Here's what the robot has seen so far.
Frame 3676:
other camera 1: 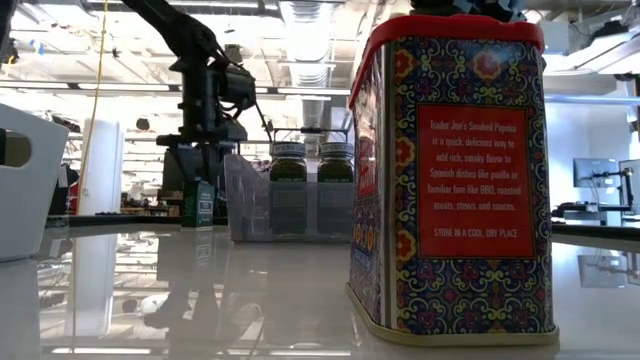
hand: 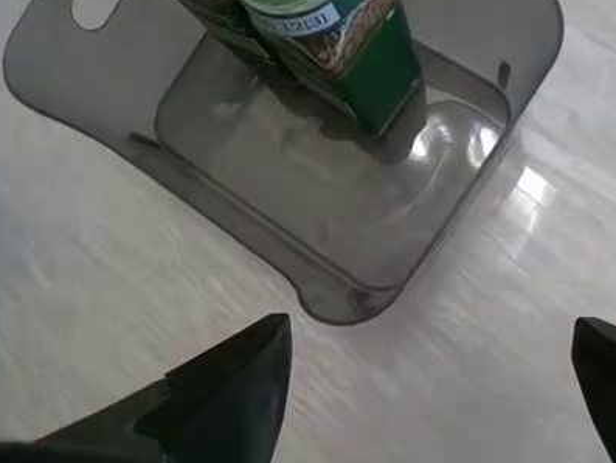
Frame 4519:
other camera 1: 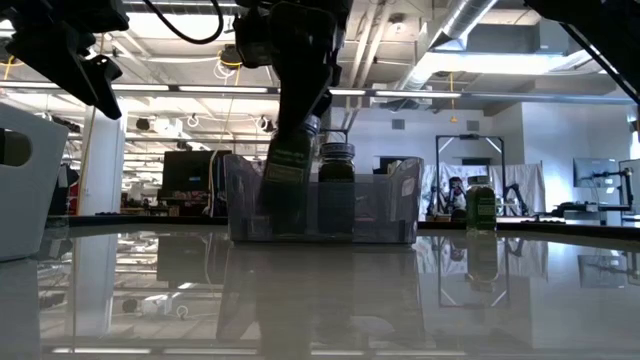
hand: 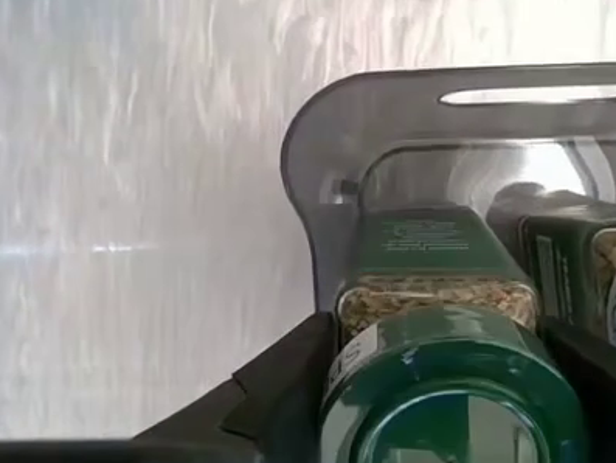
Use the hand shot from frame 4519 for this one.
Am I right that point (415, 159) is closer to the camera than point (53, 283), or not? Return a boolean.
True
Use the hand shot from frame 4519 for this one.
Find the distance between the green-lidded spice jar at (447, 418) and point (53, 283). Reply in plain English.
Taking depth into account, the green-lidded spice jar at (447, 418) and point (53, 283) are 21.7 centimeters apart.
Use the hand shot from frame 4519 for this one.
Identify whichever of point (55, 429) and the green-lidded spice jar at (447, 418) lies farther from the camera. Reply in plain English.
Of the two, point (55, 429) and the green-lidded spice jar at (447, 418), the farther is point (55, 429).
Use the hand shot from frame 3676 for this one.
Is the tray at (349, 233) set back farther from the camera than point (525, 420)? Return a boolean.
True
